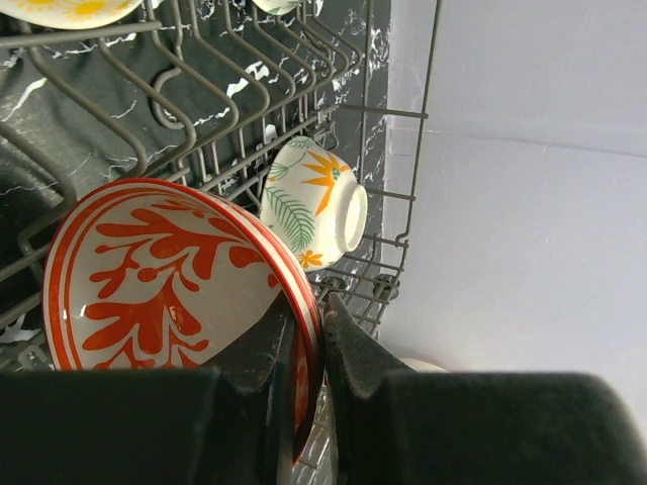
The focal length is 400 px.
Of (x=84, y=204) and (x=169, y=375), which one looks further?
(x=84, y=204)

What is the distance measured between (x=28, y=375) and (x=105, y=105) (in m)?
0.163

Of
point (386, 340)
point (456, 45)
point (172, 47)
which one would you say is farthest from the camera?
point (386, 340)

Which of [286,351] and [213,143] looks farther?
[213,143]

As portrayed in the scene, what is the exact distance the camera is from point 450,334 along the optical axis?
0.869m

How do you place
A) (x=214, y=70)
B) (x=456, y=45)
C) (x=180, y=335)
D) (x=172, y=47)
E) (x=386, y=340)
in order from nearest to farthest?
(x=180, y=335), (x=172, y=47), (x=214, y=70), (x=456, y=45), (x=386, y=340)

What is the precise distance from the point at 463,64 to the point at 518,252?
13.09 inches

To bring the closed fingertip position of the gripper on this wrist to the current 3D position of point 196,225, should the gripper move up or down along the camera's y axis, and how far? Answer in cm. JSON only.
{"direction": "up", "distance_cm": 2.6}

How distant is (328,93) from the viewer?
37.7 cm

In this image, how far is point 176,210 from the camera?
0.142 meters

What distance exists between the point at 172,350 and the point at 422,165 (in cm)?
57.7

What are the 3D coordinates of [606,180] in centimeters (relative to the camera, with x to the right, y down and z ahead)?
(42.1, -9.4, 56.8)

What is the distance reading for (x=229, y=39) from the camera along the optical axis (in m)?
0.231

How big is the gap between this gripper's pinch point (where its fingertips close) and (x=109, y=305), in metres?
0.080

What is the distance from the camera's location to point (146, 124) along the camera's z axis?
0.616ft

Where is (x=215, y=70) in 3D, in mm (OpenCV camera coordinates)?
(-57, -100, 225)

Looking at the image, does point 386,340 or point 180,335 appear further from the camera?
point 386,340

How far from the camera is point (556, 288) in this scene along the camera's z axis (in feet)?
2.291

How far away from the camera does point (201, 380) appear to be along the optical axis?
1.32 inches

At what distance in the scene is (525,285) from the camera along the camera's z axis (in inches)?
28.29

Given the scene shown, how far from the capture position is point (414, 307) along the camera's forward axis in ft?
2.822

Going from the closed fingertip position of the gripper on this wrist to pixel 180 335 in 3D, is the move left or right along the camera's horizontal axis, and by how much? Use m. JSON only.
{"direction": "left", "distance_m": 0.053}

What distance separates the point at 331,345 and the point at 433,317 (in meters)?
0.816

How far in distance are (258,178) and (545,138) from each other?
0.484 m

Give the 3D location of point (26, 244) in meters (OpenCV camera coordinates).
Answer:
(-0.107, 0.000, 0.145)

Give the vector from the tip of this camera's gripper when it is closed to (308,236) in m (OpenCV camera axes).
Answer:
(-0.004, -0.025, 0.139)

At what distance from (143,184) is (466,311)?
0.790m
